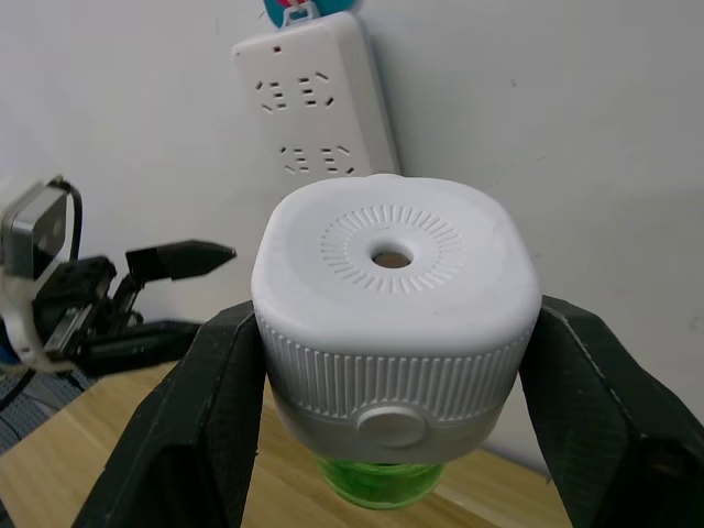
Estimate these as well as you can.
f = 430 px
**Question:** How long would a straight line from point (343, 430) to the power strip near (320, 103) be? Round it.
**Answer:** 18 cm.

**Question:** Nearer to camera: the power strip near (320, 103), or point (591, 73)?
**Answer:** Point (591, 73).

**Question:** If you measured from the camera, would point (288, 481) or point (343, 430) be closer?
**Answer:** Point (343, 430).

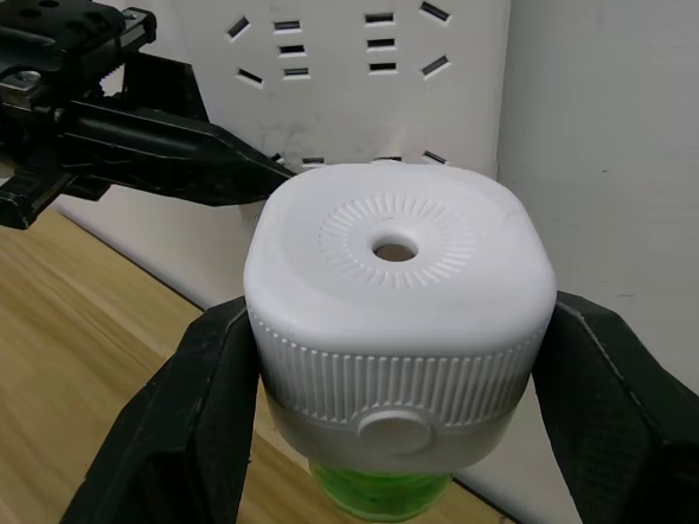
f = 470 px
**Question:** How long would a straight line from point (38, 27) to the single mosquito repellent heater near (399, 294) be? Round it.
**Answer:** 14 cm.

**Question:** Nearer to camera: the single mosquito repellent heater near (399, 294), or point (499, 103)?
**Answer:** The single mosquito repellent heater near (399, 294).

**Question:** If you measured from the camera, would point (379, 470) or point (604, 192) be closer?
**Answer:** Point (379, 470).

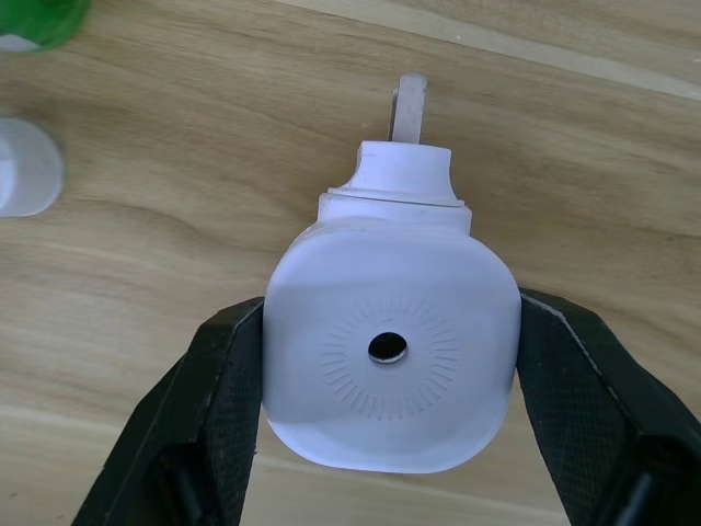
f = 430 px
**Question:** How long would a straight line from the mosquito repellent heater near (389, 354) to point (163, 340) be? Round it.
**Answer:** 9 cm.

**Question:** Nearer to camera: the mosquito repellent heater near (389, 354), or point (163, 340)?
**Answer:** The mosquito repellent heater near (389, 354).

